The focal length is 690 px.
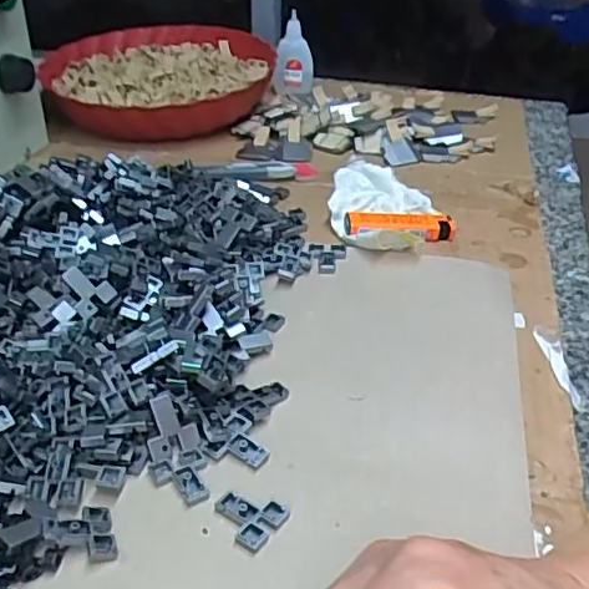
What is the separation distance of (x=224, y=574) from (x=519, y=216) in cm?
38.2

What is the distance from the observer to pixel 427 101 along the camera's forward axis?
76.7 cm

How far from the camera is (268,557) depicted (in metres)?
0.299

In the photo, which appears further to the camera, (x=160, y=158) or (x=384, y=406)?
(x=160, y=158)

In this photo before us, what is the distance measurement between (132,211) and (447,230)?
0.754 ft

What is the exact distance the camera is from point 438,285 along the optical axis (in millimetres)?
468

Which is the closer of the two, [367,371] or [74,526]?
[74,526]

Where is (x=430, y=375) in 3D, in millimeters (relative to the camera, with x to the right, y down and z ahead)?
(78, 47, 400)

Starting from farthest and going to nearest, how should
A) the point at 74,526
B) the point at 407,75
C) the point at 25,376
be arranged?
the point at 407,75
the point at 25,376
the point at 74,526

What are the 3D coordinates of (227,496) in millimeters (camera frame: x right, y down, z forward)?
(-31, 94, 322)

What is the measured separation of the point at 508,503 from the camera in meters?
0.331

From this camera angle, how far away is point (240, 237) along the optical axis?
1.593 feet

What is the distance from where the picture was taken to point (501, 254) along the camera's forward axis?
506 millimetres

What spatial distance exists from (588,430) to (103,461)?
0.840ft

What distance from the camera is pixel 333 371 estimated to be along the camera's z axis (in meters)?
0.398

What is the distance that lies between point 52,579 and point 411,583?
0.164 meters

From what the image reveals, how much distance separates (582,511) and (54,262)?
1.112ft

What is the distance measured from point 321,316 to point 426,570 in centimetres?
24.9

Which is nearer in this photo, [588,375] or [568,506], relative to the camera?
[568,506]

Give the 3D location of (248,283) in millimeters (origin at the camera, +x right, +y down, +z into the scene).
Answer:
(-29, -7, 433)

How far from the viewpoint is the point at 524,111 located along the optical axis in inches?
31.01

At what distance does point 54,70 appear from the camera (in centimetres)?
74.2

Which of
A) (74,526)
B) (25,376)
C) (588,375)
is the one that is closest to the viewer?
(74,526)
